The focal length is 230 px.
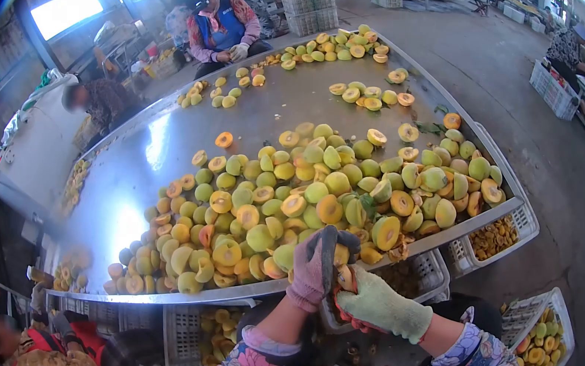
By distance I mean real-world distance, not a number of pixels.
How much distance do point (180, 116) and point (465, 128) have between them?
1143 mm

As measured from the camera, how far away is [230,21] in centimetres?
107.1

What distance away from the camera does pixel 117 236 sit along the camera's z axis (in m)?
0.639

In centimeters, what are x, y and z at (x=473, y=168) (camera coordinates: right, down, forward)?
(43.8, -4.2, 41.9)

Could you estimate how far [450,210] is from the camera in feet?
1.230

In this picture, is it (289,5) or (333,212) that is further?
(289,5)

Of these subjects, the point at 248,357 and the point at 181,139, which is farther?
the point at 181,139

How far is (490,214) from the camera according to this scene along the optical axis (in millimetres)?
338

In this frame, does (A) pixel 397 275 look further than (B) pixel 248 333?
Yes

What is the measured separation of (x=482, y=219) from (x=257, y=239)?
1.581 feet

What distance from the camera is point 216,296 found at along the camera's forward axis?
0.416 m

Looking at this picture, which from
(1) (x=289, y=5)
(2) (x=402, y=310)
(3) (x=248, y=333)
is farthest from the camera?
(1) (x=289, y=5)

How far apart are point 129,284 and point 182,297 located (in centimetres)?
21.8

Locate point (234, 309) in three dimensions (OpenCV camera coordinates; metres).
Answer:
(-0.210, 0.449, 0.705)

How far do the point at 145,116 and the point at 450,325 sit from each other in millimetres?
1503

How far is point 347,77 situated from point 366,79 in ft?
0.242

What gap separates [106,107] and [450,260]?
2116 millimetres

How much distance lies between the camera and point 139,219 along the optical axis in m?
0.653

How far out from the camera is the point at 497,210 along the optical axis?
33.6 centimetres

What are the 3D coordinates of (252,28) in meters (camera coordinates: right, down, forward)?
(-0.248, -0.941, 1.129)

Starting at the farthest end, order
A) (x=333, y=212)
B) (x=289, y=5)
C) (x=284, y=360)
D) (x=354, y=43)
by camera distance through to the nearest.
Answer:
(x=289, y=5) → (x=354, y=43) → (x=284, y=360) → (x=333, y=212)

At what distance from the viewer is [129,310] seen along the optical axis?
27.44 inches

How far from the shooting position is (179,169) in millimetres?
728
